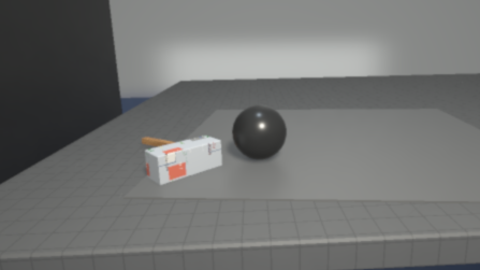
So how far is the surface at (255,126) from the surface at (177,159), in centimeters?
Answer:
9 centimetres.
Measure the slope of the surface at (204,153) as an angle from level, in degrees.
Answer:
90 deg.
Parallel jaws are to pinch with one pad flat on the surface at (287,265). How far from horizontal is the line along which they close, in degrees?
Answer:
0 deg.
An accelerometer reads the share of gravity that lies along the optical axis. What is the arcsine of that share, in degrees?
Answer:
16 deg.
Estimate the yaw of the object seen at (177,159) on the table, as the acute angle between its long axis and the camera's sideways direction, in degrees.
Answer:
39 deg.
